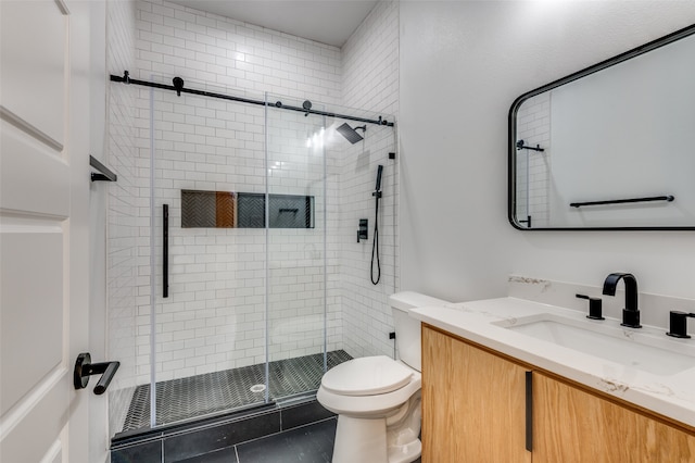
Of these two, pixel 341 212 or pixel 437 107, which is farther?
pixel 341 212

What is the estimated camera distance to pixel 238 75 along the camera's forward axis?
2834 millimetres

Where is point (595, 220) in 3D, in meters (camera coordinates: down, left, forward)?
(-0.04, -0.92, 1.20)

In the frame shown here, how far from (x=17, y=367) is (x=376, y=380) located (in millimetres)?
1367

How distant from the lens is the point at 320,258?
271cm

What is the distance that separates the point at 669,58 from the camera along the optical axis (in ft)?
3.33

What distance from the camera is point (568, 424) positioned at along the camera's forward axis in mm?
762

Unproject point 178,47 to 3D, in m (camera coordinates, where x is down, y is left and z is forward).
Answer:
(-1.49, 1.37, 2.62)

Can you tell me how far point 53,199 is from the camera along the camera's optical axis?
24.3 inches

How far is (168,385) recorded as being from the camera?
2.45m

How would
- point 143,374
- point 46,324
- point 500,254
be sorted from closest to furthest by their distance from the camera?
point 46,324 → point 500,254 → point 143,374

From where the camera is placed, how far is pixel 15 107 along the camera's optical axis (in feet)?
1.57

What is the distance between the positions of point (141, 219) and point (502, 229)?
2439mm

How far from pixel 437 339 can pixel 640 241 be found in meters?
0.75

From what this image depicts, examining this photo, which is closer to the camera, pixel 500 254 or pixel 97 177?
pixel 97 177

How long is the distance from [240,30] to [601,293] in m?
3.17

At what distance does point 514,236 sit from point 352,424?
1162mm

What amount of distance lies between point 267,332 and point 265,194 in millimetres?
1082

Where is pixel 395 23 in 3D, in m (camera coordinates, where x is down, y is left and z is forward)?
(-1.54, -0.36, 2.40)

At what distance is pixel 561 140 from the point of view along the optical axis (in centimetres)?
133

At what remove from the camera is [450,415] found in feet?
3.64

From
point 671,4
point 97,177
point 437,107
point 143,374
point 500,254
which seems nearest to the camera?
point 671,4

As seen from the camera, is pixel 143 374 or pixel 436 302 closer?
pixel 436 302
